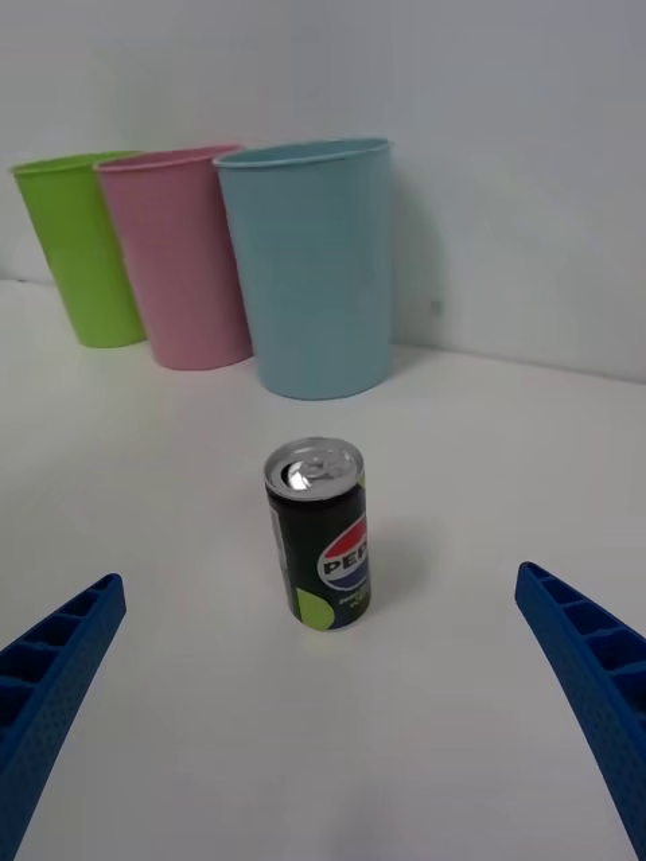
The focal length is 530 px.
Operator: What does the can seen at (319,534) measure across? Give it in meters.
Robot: Around 0.048 meters across.
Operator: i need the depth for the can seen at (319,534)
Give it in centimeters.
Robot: It's about 26.4 centimeters away.
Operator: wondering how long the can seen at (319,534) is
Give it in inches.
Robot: Maybe 4.4 inches.
